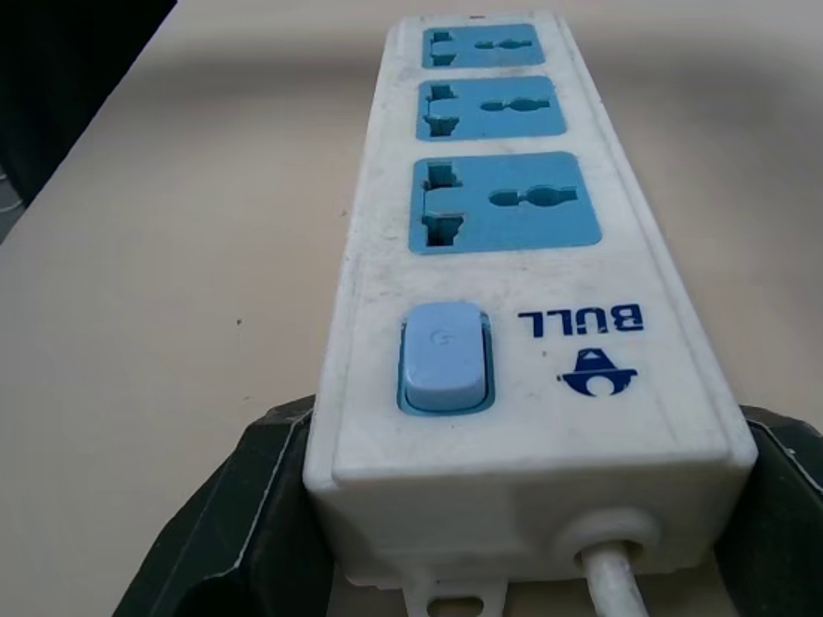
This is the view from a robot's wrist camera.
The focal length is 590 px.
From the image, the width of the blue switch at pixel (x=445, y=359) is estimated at 0.011m.
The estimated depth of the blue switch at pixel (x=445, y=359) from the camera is 0.075m.
